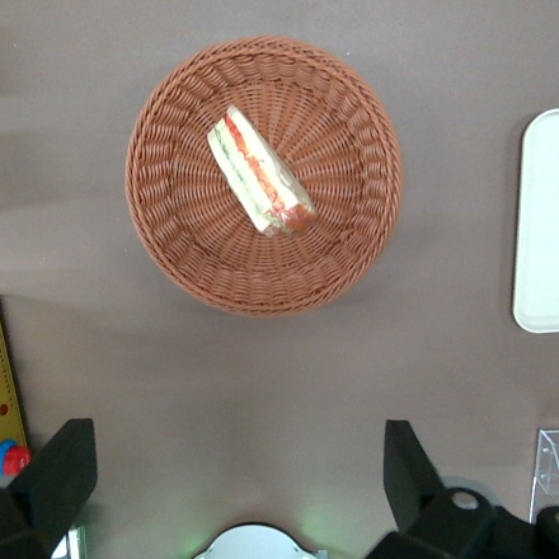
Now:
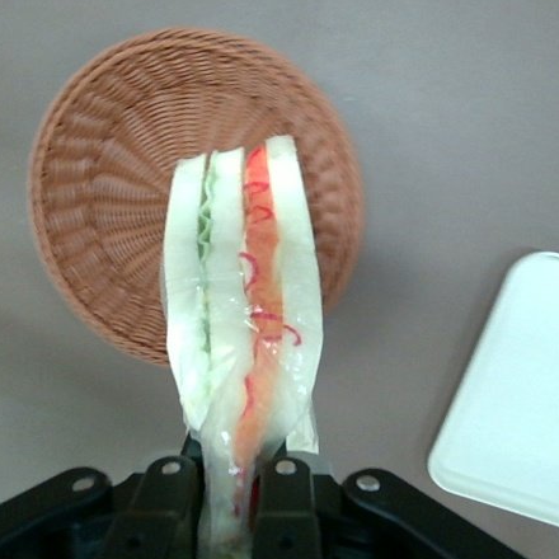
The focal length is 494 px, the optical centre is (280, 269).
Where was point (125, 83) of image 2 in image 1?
[175, 107]
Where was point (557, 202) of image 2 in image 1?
[540, 69]
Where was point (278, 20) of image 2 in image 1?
[272, 13]
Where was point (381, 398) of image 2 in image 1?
[458, 279]
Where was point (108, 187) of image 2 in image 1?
[186, 194]
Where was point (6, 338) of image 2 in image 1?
[145, 349]
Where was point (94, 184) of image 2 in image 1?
[175, 196]
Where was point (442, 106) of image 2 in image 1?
[423, 29]
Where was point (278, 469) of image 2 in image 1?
on the gripper
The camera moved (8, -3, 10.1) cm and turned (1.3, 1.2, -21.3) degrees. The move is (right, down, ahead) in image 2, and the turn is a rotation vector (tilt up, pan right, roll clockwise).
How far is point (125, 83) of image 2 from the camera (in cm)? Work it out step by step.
In image 1: (175, 107)
Lens distortion: small
With the camera's turn undone = (175, 107) rotated by (-1.3, -1.2, 21.3) degrees = (229, 90)
Disparity in x = 229 - 125 = 104 px
Pixels from centre = 229 - 280 = -51 px
Depth = (focal length × move right - pixels from centre × move ahead) / disparity = (494 × 8 - (-51) × 10.1) / 104 = (3952 - (-515.1)) / 104 = 4467.1 / 104 = 43.0 cm
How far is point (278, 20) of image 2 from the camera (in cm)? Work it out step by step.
In image 1: (272, 13)
Lens distortion: small
With the camera's turn undone = (272, 13) rotated by (-1.3, -1.2, 21.3) degrees = (352, 40)
Disparity in x = 352 - 278 = 74 px
Pixels from centre = 352 - 280 = 72 px
Depth = (focal length × move right - pixels from centre × move ahead) / disparity = (494 × 8 - 72 × 10.1) / 74 = (3952 - 727.2) / 74 = 3224.8 / 74 = 43.6 cm
